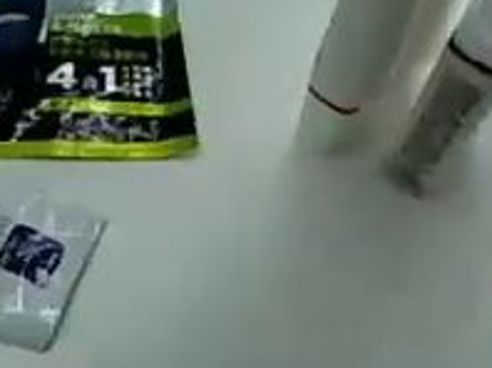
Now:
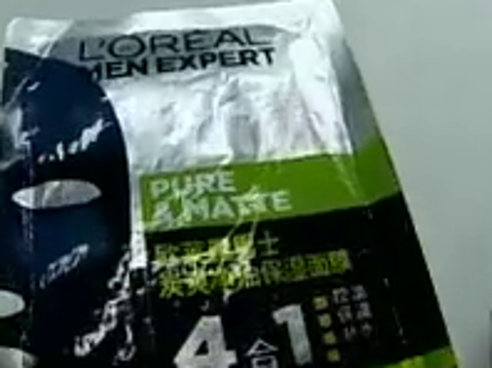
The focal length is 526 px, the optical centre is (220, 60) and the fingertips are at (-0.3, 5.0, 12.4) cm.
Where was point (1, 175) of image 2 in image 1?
out of view
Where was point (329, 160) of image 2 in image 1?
[147, 16]
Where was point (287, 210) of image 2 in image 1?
[119, 32]
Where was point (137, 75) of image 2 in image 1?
out of view
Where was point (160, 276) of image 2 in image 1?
[49, 47]
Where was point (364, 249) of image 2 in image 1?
[154, 53]
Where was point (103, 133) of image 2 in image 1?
out of view
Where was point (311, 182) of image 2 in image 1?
[135, 24]
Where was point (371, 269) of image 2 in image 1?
[155, 61]
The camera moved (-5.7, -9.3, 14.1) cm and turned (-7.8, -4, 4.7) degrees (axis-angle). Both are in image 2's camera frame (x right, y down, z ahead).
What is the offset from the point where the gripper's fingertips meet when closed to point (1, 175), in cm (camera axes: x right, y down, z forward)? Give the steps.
Same point in image 1: out of view, so can't triangulate
Depth ~ 14.6 cm
Right of the camera ~ -6.6 cm
Down from the camera ~ 3.4 cm
Offset = (right, down, depth) - fingertips = (-6.6, 3.4, 14.6) - (-0.3, 5.0, 12.4) = (-6.3, -1.6, 2.2) cm
Between the fingers? no
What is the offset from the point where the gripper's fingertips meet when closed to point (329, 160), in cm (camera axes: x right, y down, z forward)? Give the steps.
Same point in image 1: (147, 16)
Lens distortion: small
With the camera's turn undone = (147, 16) rotated by (7.8, 4, -4.7) degrees = (177, -52)
Shift in y = -52 - 160 = -212 px
Pixels from centre = -52 - 60 = -112 px
Depth = (focal length * move down - pixels from centre * move ahead) / shift = (526 * (-9.3) - (-112) * 14.1) / (-212) = (-4891.8 - (-1579.2)) / (-212) = -3312.6 / (-212) = 15.6 cm
Right of the camera = (x - centre x) * depth / focal length = (329 - 220) * 15.6 / 526 = 3.2 cm
Down from the camera = (y - centre y) * depth / focal length = (160 - 60) * 15.6 / 526 = 3.0 cm
Offset = (right, down, depth) - fingertips = (3.2, 3.0, 15.6) - (-0.3, 5.0, 12.4) = (3.5, -2.0, 3.2) cm
Between the fingers? no
